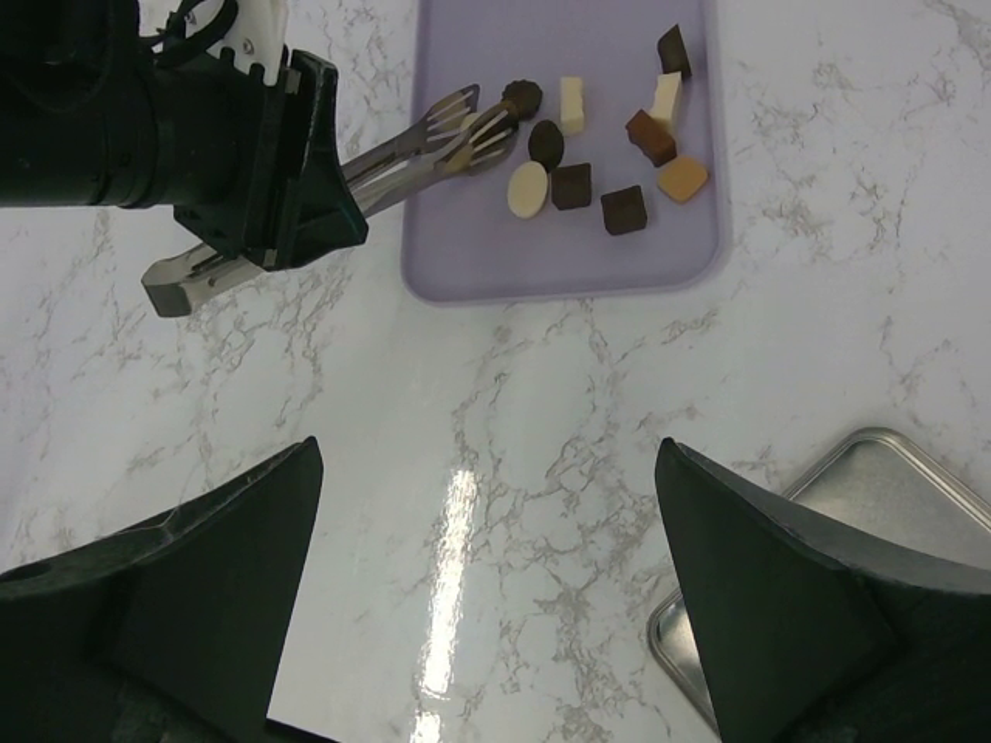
<question>How far apart are the jaw tips and the white block at (573, 89)? Use a full sentence.</question>
<answer>Measured from the fingertips, the white block at (573, 89) is 14.0 inches away.</answer>
<question>How far apart are the jaw tips and the grey plate at (875, 483)? Use a full sentence.</question>
<answer>Measured from the fingertips, the grey plate at (875, 483) is 11.2 inches away.</answer>
<question>How far apart are the jaw tips and the lilac tray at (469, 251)? Use a full sentence.</question>
<answer>Measured from the fingertips, the lilac tray is 12.1 inches away.</answer>
<question>How far apart are the jaw tips and the chocolate at (624, 212)? Use a full sentence.</question>
<answer>Measured from the fingertips, the chocolate at (624, 212) is 11.3 inches away.</answer>
